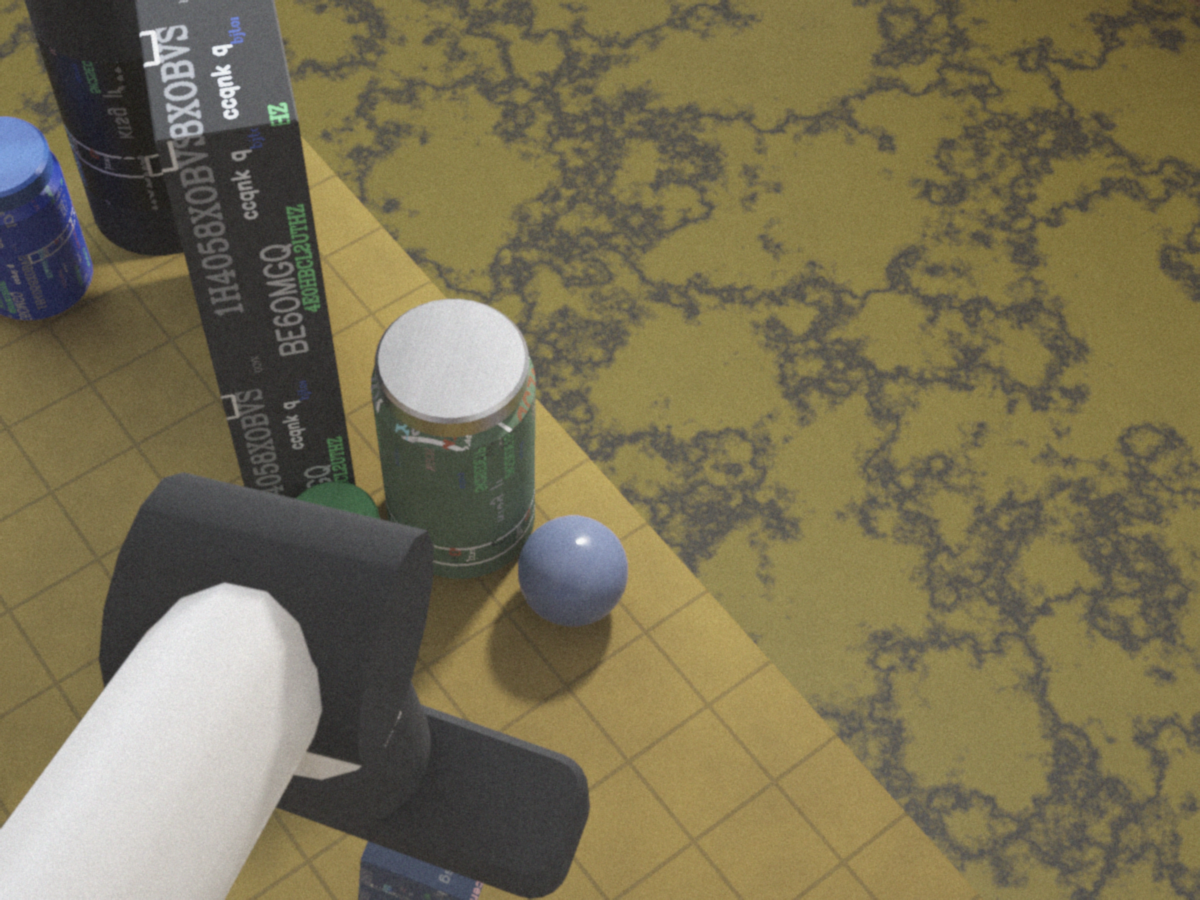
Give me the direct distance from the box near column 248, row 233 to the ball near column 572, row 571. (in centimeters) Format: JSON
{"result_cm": 24}
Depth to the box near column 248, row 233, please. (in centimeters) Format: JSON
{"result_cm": 72}
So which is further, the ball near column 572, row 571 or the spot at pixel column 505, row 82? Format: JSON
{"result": "spot at pixel column 505, row 82"}
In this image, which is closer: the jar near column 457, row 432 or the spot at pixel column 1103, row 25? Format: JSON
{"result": "jar near column 457, row 432"}
